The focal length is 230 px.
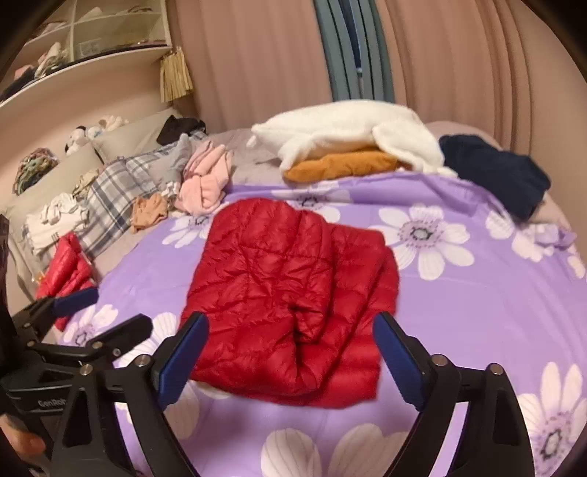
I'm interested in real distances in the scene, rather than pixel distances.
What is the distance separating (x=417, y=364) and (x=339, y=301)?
158 millimetres

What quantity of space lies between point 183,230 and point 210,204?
0.406ft

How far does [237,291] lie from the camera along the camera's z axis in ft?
0.754

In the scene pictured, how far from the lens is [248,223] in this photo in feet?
0.888

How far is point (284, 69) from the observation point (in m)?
1.021

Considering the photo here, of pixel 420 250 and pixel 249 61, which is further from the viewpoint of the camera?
pixel 249 61

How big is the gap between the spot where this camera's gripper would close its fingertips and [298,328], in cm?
7.0

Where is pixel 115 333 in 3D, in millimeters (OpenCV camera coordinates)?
(-105, 48, 98)

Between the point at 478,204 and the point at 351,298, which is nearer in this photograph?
the point at 351,298

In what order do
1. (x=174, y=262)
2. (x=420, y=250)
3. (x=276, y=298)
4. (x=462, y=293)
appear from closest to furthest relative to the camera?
(x=276, y=298) < (x=462, y=293) < (x=420, y=250) < (x=174, y=262)

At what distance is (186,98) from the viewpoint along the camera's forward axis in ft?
4.284

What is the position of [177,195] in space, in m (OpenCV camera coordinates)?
(-0.395, -0.196, 0.688)

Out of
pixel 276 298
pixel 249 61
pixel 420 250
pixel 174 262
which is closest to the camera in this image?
pixel 276 298

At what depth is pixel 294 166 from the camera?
0.564 meters

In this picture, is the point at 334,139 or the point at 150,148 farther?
the point at 150,148

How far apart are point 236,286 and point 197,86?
5.612ft

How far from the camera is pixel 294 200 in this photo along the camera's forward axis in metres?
0.618

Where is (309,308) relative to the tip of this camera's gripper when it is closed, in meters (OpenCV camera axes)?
(0.014, 0.014, 0.071)

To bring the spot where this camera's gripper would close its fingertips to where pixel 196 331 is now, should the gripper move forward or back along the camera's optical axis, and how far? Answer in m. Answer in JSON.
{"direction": "back", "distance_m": 0.032}

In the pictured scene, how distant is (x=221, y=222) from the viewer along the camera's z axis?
30.6cm

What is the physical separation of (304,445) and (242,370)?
0.401ft

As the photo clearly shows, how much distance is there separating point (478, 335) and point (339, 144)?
522mm

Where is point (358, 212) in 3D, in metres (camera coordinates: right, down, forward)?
(0.154, -0.094, 0.516)

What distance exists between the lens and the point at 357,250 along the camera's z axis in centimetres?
27.4

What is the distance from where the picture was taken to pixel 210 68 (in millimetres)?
1103

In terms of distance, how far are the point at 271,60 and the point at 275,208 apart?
4.334ft

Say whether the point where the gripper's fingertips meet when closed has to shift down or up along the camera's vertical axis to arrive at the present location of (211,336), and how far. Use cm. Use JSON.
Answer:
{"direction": "down", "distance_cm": 4.3}
